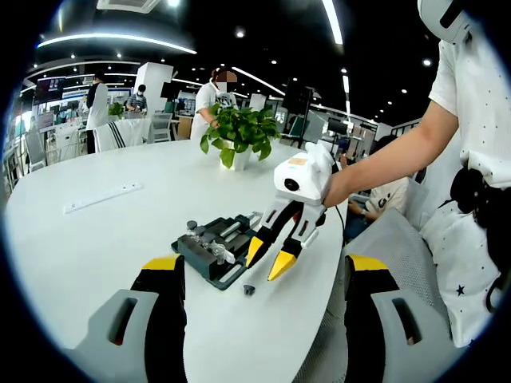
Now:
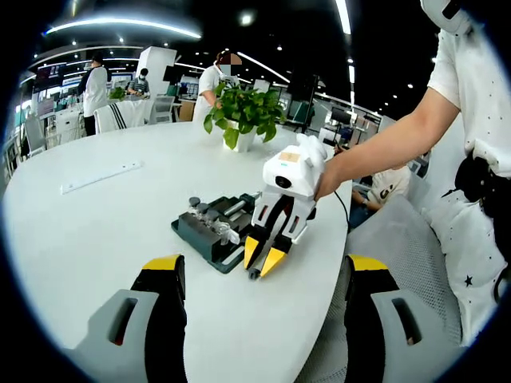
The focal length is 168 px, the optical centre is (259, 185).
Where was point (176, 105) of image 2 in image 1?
[173, 122]
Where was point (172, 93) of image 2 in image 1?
[170, 110]
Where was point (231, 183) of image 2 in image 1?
[227, 205]
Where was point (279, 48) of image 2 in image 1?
[274, 61]
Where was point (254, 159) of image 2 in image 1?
[250, 178]
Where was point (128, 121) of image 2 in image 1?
[127, 140]
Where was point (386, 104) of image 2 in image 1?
[382, 111]
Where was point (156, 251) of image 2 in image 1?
hidden
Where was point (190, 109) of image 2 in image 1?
[188, 126]
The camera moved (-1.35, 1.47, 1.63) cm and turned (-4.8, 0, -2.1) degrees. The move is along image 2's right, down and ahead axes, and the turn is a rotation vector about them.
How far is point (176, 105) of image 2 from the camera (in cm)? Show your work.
Match in image 1: (173, 122)
Lens distortion: too large to triangulate
Depth by eye ≈ 283.3 cm
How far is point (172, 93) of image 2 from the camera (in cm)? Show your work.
Match in image 1: (170, 110)
Lens distortion: too large to triangulate
Depth by eye ≈ 319.9 cm
